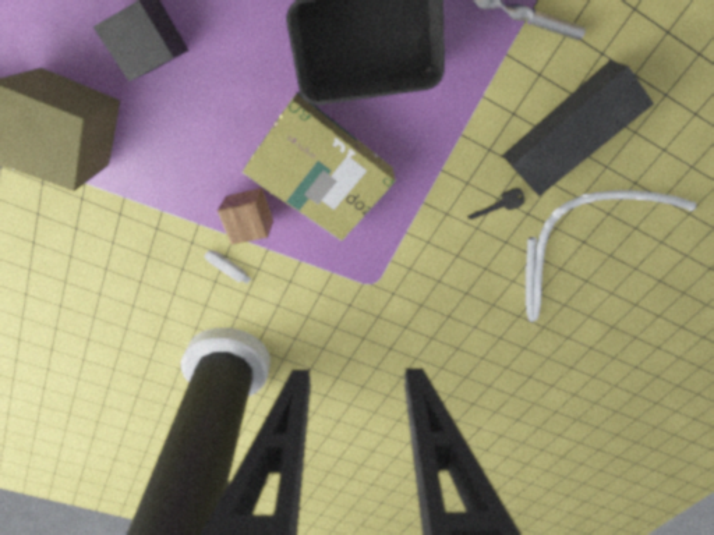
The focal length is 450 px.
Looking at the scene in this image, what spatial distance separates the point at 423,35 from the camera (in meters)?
0.328

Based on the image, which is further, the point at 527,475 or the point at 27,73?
the point at 527,475

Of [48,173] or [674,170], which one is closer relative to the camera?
[48,173]

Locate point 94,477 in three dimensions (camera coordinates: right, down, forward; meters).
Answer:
(-0.352, 0.281, 0.609)

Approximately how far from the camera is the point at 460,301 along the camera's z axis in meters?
0.460

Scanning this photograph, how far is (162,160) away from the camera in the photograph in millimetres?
379

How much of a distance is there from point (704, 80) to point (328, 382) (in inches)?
17.38

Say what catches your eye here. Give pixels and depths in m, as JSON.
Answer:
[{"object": "box", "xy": [320, 167], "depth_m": 0.350}, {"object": "bin", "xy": [366, 48], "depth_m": 0.332}, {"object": "key", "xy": [505, 202], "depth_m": 0.399}, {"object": "plug", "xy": [228, 266], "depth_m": 0.426}, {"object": "block", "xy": [246, 216], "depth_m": 0.370}]

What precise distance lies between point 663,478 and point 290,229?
615 mm

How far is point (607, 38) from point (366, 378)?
1.270ft

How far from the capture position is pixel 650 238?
0.423 metres

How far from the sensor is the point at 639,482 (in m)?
0.626

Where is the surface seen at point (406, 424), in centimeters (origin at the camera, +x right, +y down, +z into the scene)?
(6.1, 19.3, 55.8)

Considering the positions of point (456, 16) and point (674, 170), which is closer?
point (456, 16)

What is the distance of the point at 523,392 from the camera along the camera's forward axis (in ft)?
1.738

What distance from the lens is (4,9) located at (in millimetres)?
320

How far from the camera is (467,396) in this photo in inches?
20.97

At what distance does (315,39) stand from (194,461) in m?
0.331
